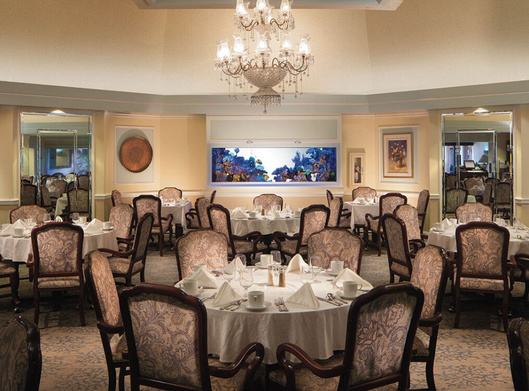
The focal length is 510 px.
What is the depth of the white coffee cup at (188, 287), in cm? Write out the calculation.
Edges: (191, 278), (191, 295)
Physical size ≈ 11.1 cm
Apparent size = 295 - 278 = 17 px
Distance = focal length × physical size / apparent size = 510 × 11.1 / 17 = 333.0 cm
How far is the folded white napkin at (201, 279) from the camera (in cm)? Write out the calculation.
Edges: (196, 270), (215, 288)
Physical size ≈ 18.9 cm
Apparent size = √((215 - 196)² + (288 - 270)²) = 26 px
Distance = focal length × physical size / apparent size = 510 × 18.9 / 26 = 370.7 cm
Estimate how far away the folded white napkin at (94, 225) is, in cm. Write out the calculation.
Edges: (83, 228), (101, 228)
Physical size ≈ 22.6 cm
Apparent size = 101 - 83 = 18 px
Distance = focal length × physical size / apparent size = 510 × 22.6 / 18 = 640.3 cm
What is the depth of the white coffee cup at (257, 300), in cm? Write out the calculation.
Edges: (256, 290), (256, 308)
Physical size ≈ 10.9 cm
Apparent size = 308 - 290 = 18 px
Distance = focal length × physical size / apparent size = 510 × 10.9 / 18 = 308.8 cm
